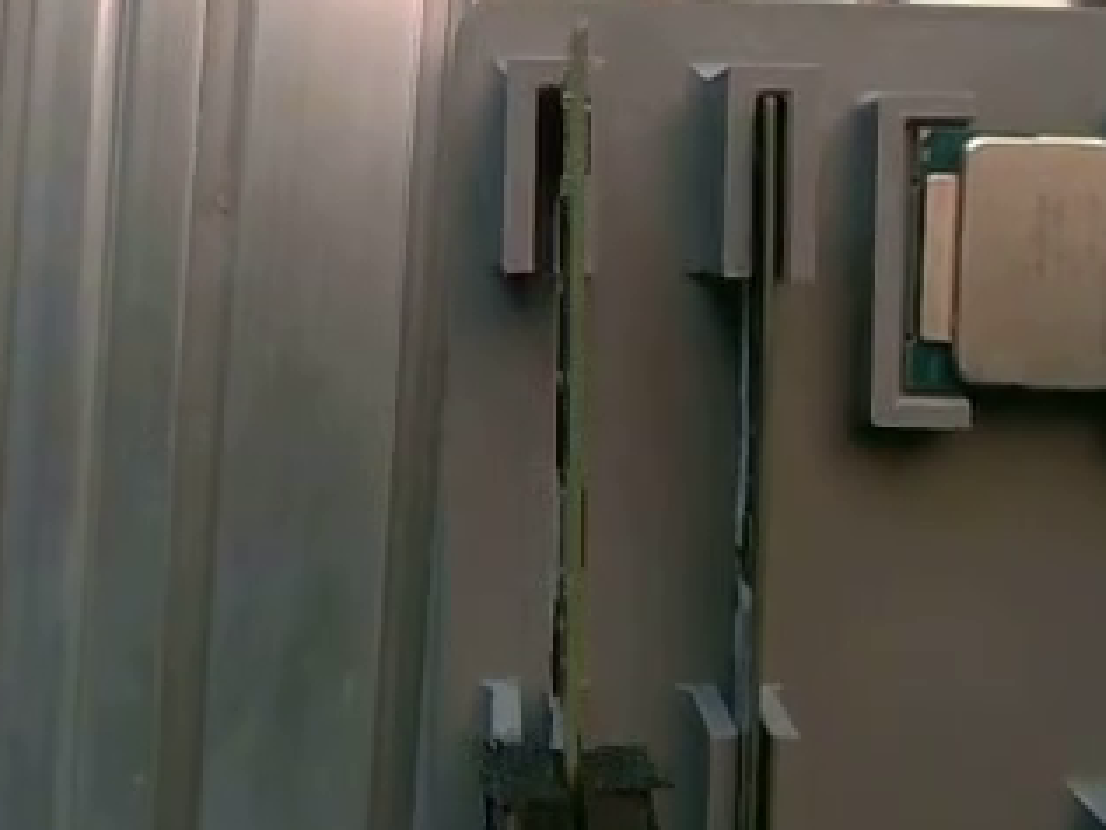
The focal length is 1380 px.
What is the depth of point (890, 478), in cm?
24.8
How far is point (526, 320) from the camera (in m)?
0.249
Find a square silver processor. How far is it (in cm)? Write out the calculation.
Position in the image: (1062, 285)
Endpoints: (1065, 138), (1065, 386)
Size in the image = 386 - 138 = 248 px
True size ≈ 4.2 cm
Distance = focal length · true size / size in the image = 1380 · 4.2 / 248 = 23.4 cm
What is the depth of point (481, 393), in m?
0.251
